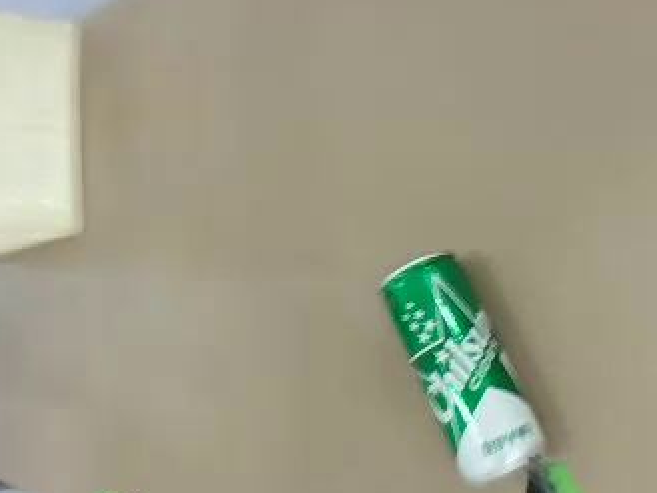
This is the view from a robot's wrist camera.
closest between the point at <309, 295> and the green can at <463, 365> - The green can at <463, 365>
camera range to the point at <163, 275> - 67.0 cm
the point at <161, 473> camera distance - 67.2 cm
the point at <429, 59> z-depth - 47.4 cm
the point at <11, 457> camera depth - 93.5 cm
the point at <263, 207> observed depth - 58.0 cm
